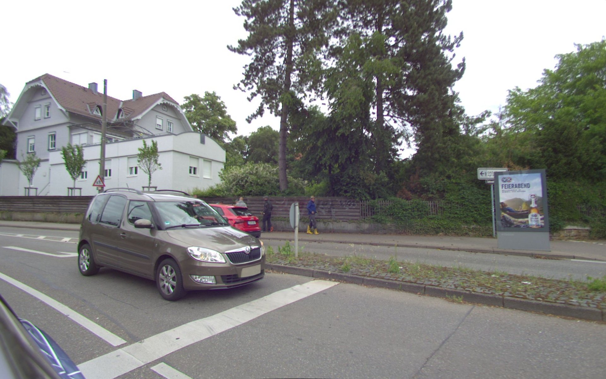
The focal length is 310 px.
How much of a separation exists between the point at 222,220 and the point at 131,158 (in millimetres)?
24545

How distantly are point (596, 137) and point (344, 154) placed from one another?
39.3 feet

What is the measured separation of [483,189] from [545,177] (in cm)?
500

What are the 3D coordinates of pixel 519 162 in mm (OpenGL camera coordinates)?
(10801, 1229, -15332)

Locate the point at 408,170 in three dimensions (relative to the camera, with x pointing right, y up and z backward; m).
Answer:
(5.92, 0.94, -16.84)

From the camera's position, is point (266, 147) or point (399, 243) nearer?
point (399, 243)

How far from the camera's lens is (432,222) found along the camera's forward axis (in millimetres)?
14865

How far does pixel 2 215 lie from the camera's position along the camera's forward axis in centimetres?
2468

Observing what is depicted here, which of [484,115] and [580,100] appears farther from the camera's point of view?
[580,100]

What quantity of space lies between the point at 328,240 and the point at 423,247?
11.8ft

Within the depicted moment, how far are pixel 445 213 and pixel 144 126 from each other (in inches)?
1351

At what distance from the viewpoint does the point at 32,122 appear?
34.7 metres

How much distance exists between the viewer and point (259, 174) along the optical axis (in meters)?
17.8

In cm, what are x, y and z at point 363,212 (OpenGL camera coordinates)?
(318, -115, -1531)

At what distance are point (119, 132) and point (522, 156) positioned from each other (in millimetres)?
35602

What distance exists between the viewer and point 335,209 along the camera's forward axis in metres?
15.7

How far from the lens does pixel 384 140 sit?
1465cm

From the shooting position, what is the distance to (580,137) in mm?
14870

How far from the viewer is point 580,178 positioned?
48.9 ft

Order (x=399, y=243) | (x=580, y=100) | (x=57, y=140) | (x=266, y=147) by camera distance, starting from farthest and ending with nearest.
(x=266, y=147) > (x=57, y=140) > (x=580, y=100) > (x=399, y=243)

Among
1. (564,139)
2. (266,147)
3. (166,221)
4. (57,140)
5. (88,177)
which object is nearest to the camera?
(166,221)

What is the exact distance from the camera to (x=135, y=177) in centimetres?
2614

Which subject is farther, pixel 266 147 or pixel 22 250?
pixel 266 147
